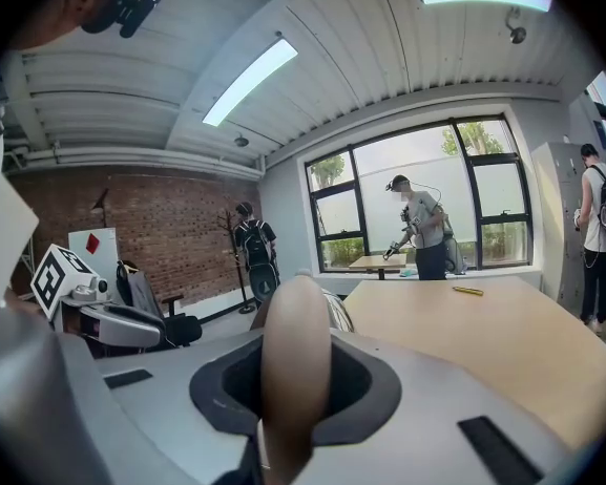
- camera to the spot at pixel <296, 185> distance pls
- 2.82 m
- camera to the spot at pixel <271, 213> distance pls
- 3.22 m
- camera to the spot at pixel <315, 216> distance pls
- 2.91 m
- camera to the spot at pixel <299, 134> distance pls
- 2.45 m
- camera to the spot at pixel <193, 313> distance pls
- 2.02 m
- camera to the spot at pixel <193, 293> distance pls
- 2.08 m
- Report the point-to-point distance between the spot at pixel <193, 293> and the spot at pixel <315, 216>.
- 2.44 m
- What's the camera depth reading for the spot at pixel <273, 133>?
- 2.29 m
